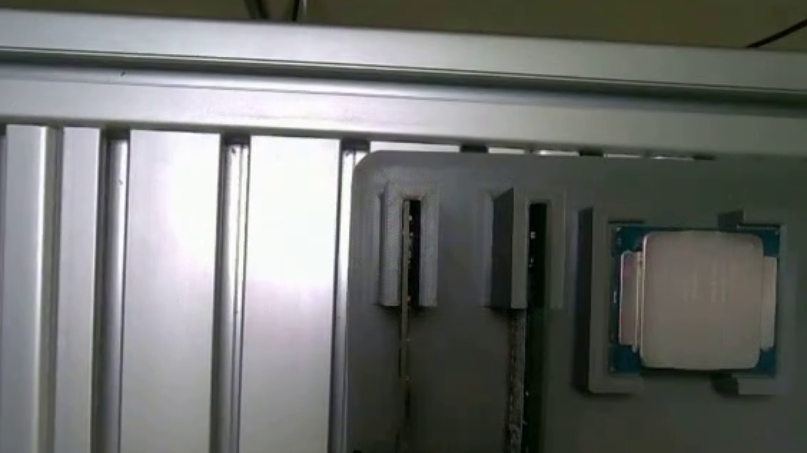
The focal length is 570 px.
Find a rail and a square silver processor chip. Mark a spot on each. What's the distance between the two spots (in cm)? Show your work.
Rail: at (324, 83), depth: about 18.6 cm
Square silver processor chip: at (697, 299), depth: about 16.7 cm
Offset in the image plane: about 13.4 cm
Depth offset = 18.6 - 16.7 = 1.9 cm
Straight-line distance = sqrt(offset in the image plane^2 + depth offset^2) = sqrt(13.4^2 + 1.9^2) = 13.5 cm
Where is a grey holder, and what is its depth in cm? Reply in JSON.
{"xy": [468, 430], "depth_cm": 17.9}
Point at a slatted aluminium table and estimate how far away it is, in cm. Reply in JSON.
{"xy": [168, 333], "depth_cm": 18.5}
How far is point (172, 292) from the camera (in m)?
0.184
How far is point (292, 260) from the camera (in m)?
0.185
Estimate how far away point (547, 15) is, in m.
1.012
